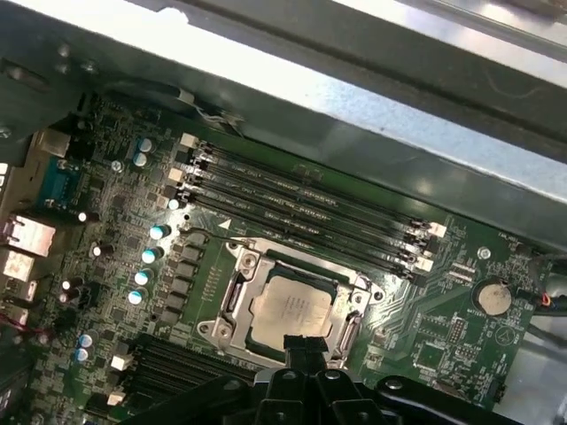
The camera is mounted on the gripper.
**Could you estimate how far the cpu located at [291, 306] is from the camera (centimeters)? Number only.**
21.1

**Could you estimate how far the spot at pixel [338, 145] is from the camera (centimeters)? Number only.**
15.1

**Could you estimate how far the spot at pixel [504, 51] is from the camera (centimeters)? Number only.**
23.0

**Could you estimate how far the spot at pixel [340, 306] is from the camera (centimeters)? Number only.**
21.2

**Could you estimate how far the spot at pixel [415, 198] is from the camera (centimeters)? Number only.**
21.1

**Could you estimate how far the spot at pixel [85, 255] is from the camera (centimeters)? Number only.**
21.7

